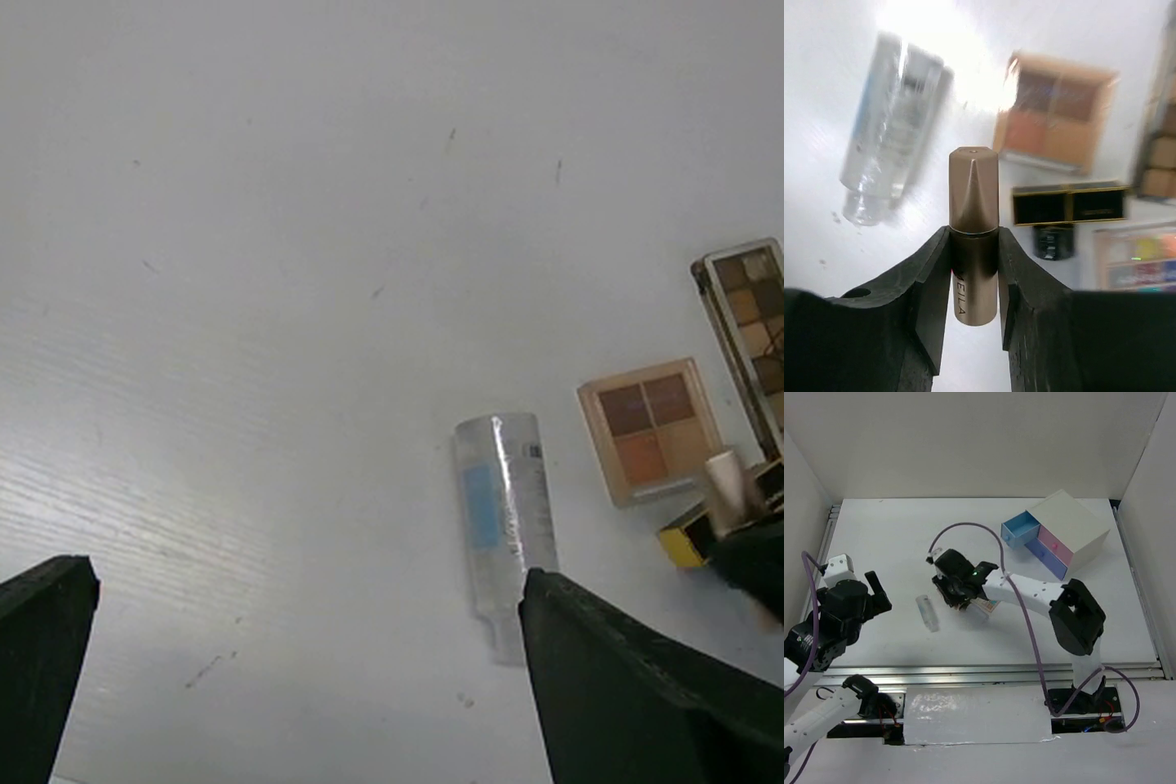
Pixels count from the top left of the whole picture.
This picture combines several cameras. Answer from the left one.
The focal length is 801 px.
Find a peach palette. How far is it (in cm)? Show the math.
Position in the image: (662, 427)
Edge pixels: (634, 371), (672, 489)
Apparent span = sqrt((672 - 634)^2 + (489 - 371)^2) = 124 px
Actual span ≈ 6.6 cm
Depth = focal length * actual span / apparent span = 801 * 6.6 / 124 = 42.6 cm
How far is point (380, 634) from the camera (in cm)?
38.9
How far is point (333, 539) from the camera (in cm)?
39.3
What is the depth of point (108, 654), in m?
0.368
